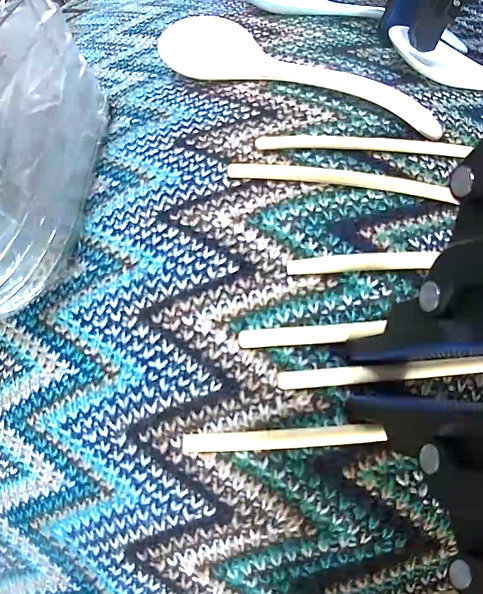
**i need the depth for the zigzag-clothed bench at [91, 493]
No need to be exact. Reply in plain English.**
Its depth is about 11 cm.

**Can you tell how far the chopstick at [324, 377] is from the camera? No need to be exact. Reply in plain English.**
11 cm.

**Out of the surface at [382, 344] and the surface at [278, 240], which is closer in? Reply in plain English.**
the surface at [382, 344]

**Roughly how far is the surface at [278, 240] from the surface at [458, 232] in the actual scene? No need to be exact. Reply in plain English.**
About 7 cm apart.

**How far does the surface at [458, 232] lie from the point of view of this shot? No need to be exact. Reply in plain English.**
8 cm from the camera.

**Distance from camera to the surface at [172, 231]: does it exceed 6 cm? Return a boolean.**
true

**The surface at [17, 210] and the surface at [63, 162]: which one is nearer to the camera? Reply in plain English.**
The closer one is the surface at [17, 210].

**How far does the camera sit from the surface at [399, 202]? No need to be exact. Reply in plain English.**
Maybe 13 cm.

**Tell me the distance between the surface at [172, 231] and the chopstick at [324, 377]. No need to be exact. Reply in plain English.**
About 8 cm.

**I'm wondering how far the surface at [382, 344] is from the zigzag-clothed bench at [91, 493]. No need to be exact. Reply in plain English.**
About 11 cm apart.

